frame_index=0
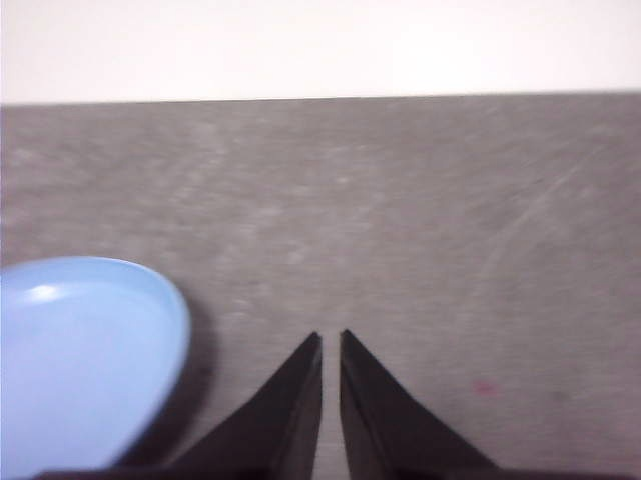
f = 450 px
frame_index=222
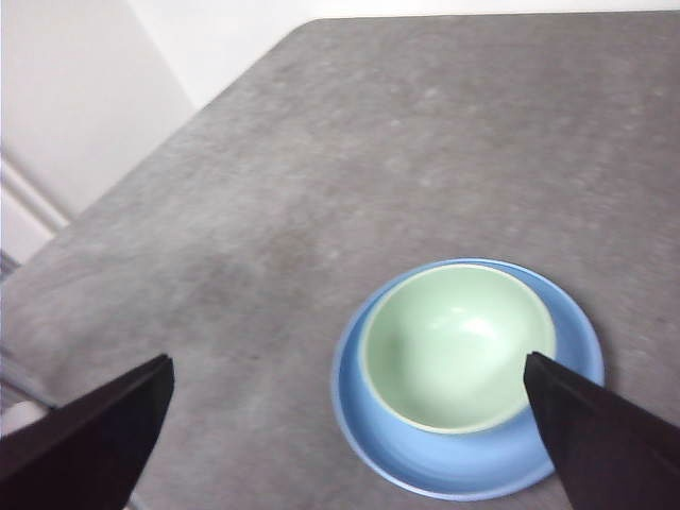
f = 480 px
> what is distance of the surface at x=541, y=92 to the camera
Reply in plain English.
Maybe 0.582 meters.
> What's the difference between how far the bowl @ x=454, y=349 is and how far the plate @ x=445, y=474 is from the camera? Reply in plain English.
I'd say 0.060 meters.
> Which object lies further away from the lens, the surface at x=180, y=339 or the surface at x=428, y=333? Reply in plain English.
I think the surface at x=180, y=339.
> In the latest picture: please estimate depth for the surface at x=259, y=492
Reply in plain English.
It's about 0.380 meters away.
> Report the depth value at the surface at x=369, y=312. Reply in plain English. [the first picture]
The camera is 0.299 meters from the surface at x=369, y=312.
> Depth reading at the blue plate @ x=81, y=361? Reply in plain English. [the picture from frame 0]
Depth: 0.271 meters.
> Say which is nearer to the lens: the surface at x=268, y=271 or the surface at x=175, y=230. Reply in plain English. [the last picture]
That's the surface at x=268, y=271.
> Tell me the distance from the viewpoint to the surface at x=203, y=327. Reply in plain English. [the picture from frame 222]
Estimated at 0.516 meters.
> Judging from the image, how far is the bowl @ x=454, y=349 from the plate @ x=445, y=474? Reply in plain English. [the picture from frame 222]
Close to 0.099 meters.
